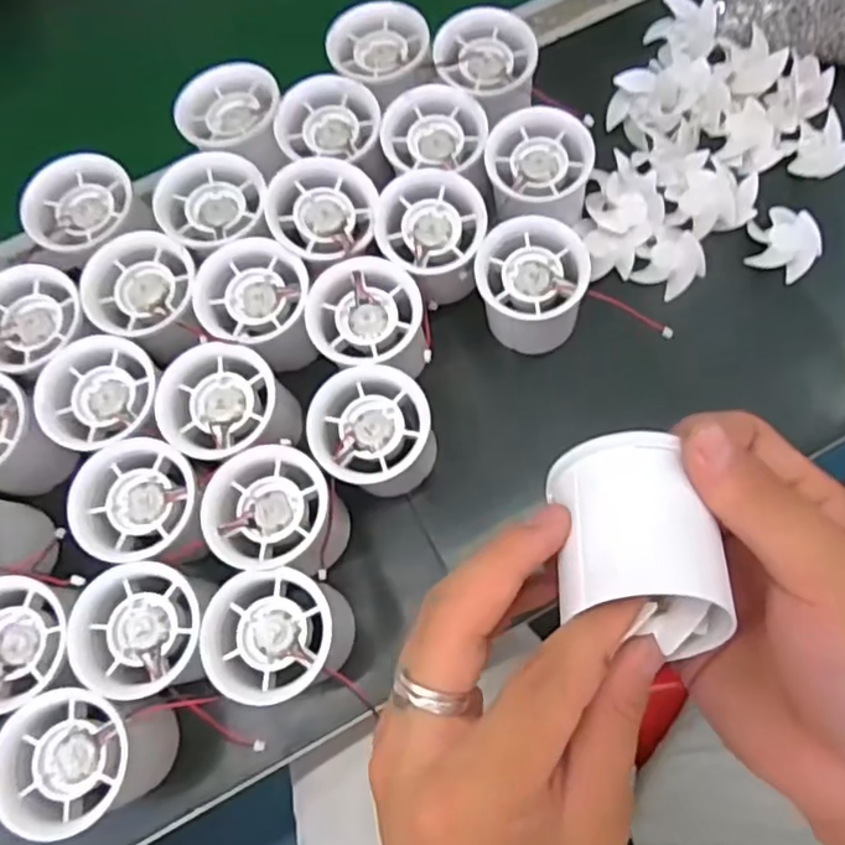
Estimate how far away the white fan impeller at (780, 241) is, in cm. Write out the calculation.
Edges: (747, 233), (821, 233)
True size ≈ 4.2 cm
Size in pixels = 821 - 747 = 74 px
Focal length ≈ 710 px
Distance = focal length * true size / size in pixels = 710 * 4.2 / 74 = 40.3 cm
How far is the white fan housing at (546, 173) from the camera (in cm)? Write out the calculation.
Edges: (539, 105), (539, 215)
True size ≈ 6.1 cm
Size in pixels = 215 - 105 = 110 px
Distance = focal length * true size / size in pixels = 710 * 6.1 / 110 = 39.4 cm
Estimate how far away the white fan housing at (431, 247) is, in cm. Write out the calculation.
Edges: (431, 168), (431, 309)
True size ≈ 7.5 cm
Size in pixels = 309 - 168 = 141 px
Distance = focal length * true size / size in pixels = 710 * 7.5 / 141 = 37.8 cm
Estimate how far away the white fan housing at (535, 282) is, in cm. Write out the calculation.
Edges: (532, 215), (532, 355)
True size ≈ 7.4 cm
Size in pixels = 355 - 215 = 140 px
Distance = focal length * true size / size in pixels = 710 * 7.4 / 140 = 37.5 cm
